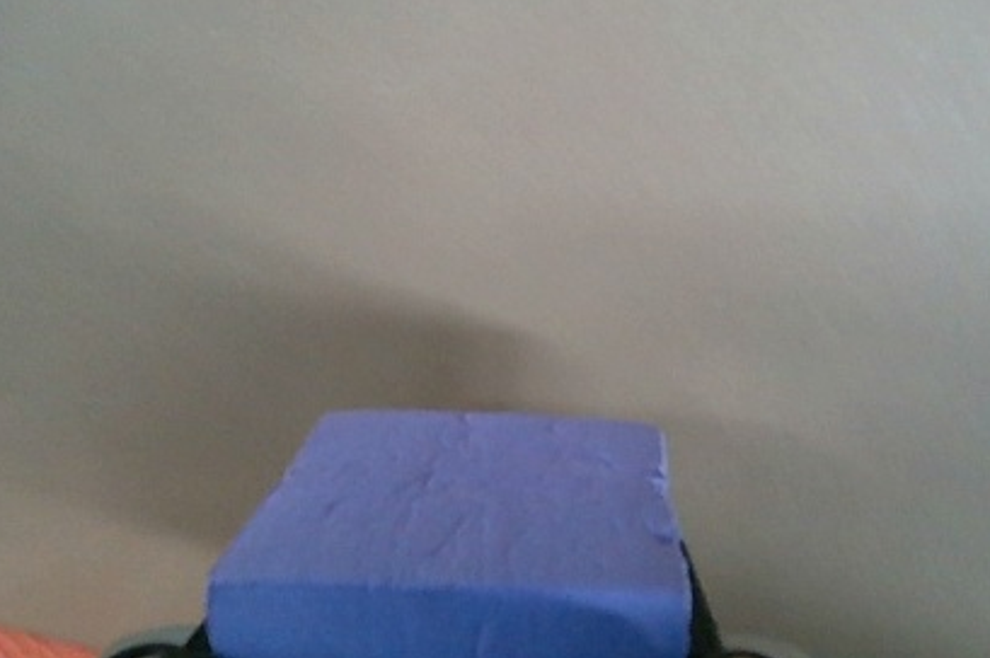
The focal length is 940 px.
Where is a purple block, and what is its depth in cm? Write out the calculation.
Location: (449, 608)
Edge pixels: (209, 619), (688, 619)
Apparent span = 688 - 209 = 479 px
Actual span: about 5.8 cm
Distance from the camera = focal length * actual span / apparent span = 940 * 5.8 / 479 = 11.4 cm
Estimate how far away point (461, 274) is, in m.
0.212
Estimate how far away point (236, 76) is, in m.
0.203
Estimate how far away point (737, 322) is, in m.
0.213
